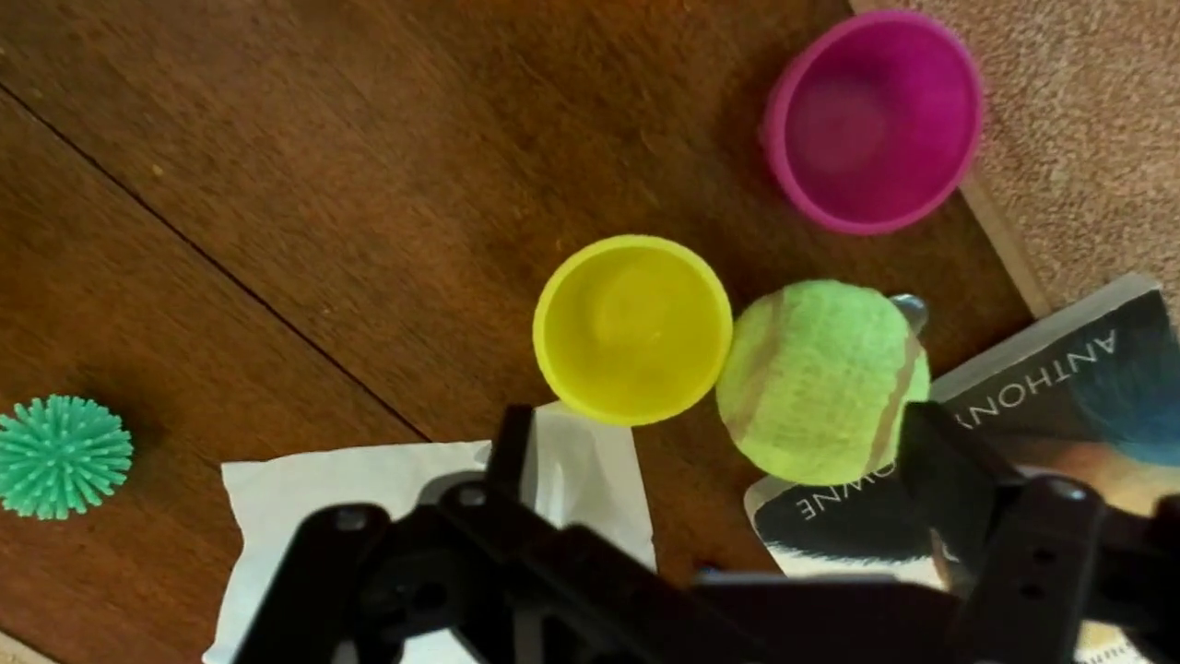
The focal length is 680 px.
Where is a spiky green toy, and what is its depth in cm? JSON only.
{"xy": [62, 459], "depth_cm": 21.0}
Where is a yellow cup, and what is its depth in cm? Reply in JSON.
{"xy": [632, 329], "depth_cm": 23.2}
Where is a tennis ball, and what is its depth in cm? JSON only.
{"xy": [823, 383], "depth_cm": 18.5}
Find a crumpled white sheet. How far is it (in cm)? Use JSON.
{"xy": [318, 489], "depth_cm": 24.7}
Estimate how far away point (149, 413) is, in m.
0.236
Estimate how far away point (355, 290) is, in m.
0.226
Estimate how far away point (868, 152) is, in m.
0.217
